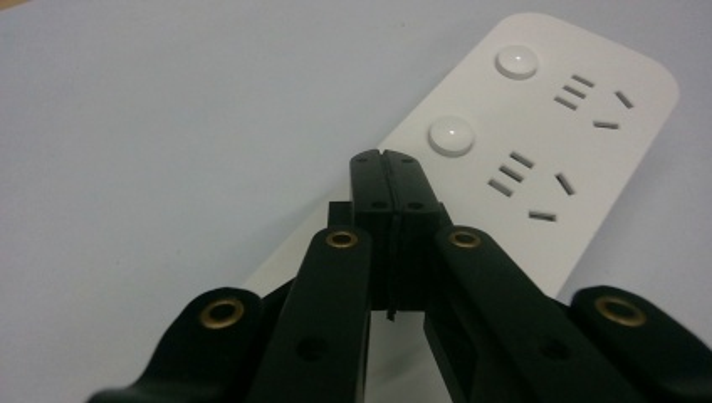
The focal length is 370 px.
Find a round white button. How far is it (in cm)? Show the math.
Location: (518, 61)
Edge pixels: (496, 62), (538, 62)
Span in pixels = 538 - 496 = 42 px
Real span ~ 1.5 cm
Depth = focal length * real span / span in pixels = 370 * 1.5 / 42 = 13.2 cm
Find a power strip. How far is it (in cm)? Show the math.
Location: (529, 133)
Edge pixels: (459, 66), (620, 192)
Span in pixels = sqrt((620 - 459)**2 + (192 - 66)**2) = 204 px
Real span ~ 6.8 cm
Depth = focal length * real span / span in pixels = 370 * 6.8 / 204 = 12.3 cm
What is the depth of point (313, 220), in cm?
10.1
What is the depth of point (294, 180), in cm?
15.4
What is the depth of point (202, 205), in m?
0.151
